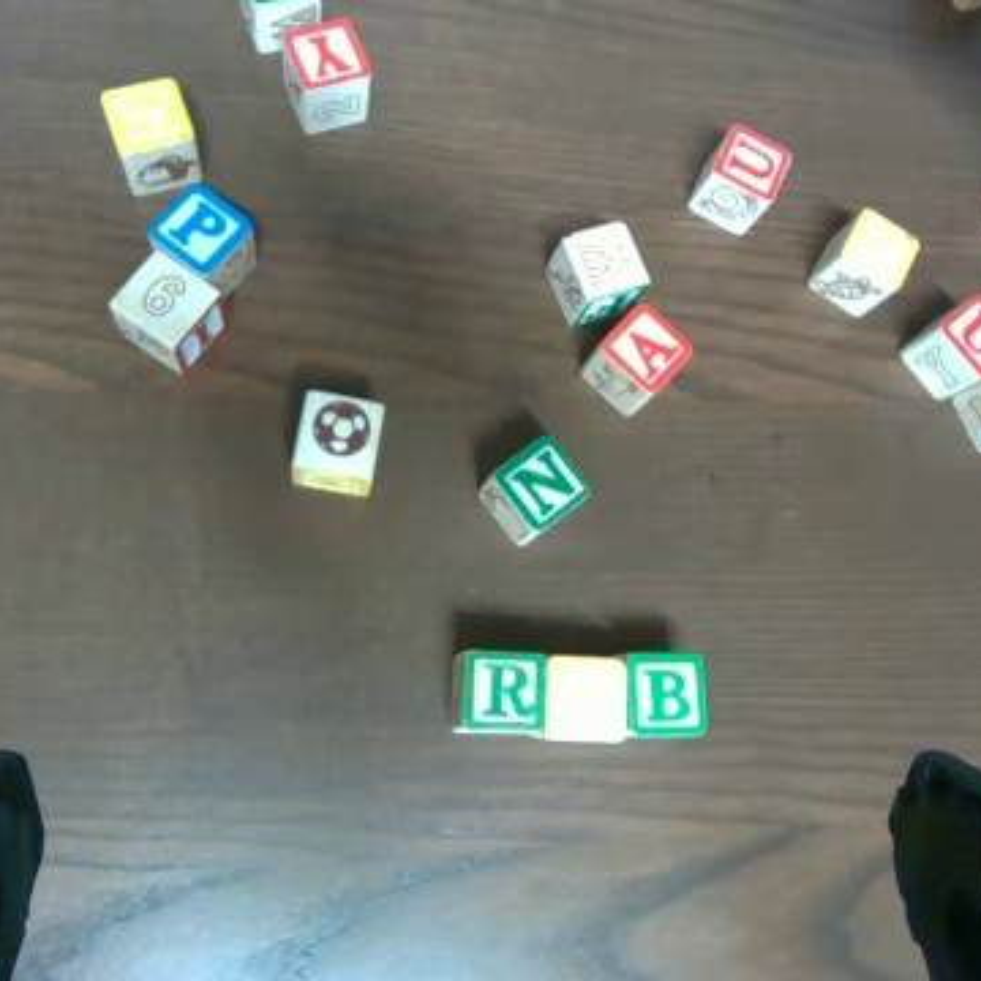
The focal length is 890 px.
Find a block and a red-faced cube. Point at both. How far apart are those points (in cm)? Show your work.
Block: pixel (145, 107), depth: about 34.7 cm
Red-faced cube: pixel (644, 352), depth: about 35.7 cm
Offset across the image: about 22.0 cm
Depth offset = 35.7 - 34.7 = 1.0 cm
Total distance = sqrt(offset across the image^2 + depth offset^2) = sqrt(22.0^2 + 1.0^2) = 22.0 cm
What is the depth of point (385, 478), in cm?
35.8
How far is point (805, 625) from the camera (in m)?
0.372
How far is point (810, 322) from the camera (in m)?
0.409
